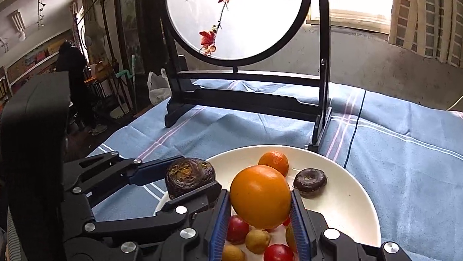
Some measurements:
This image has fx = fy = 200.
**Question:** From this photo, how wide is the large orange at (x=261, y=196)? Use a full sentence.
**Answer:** The real-world width of the large orange at (x=261, y=196) is close to 0.034 m.

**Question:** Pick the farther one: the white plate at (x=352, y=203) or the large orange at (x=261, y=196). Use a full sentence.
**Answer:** Of the white plate at (x=352, y=203) and the large orange at (x=261, y=196), the one with the larger depth is the white plate.

